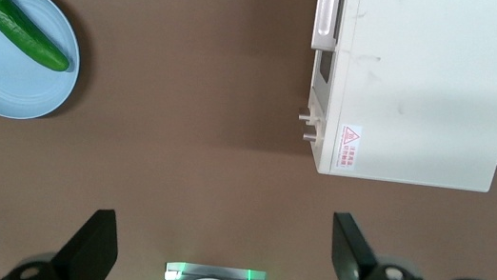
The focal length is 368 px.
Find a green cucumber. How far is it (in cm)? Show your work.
Location: (25, 28)
Edges: (12, 42), (33, 22)
Size in the image = √((33 - 12)² + (42 - 22)²) = 29 px
Actual size ≈ 4.3 cm
Depth = focal length · actual size / size in the image = 368 · 4.3 / 29 = 54.6 cm
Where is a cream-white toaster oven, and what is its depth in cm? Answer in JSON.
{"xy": [441, 19], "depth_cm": 37.6}
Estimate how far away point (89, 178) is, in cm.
66.9
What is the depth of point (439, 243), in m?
0.68
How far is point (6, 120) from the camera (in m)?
0.64
